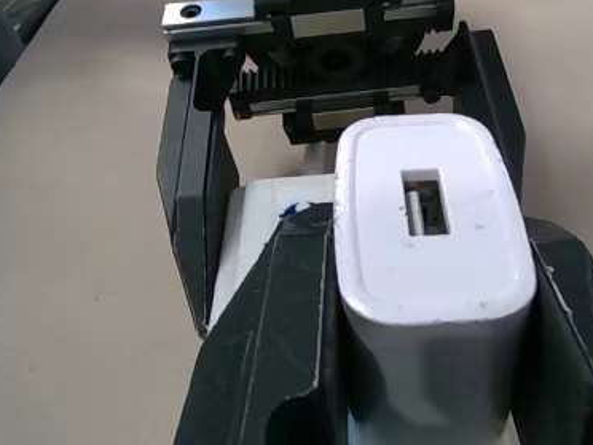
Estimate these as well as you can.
What is the depth value of pixel (193, 98)?
Answer:
It's roughly 152 mm from the lens.
Checking: how far is pixel (260, 303) from pixel (413, 332)?
Answer:
It comes to 17 mm.
How far is pixel (246, 307) from me, looking through this camera?
Answer:
I'd estimate 70 mm.
Compare the depth of pixel (353, 425) and pixel (39, 393). Which is farther?
Answer:
That would be pixel (39, 393).
How far is pixel (225, 391) from me, looking through this camera?
Answer:
It's about 61 mm away.
For this image, is pixel (260, 303) less than 33 mm away from the camera? (yes/no)
Answer:
no
Measure the straight-line distance from pixel (39, 393) to pixel (225, 391).
Answer:
Around 122 mm, point to point.
Camera distance of pixel (413, 332)?
Answer:
Pixel (413, 332) sits about 66 mm away.
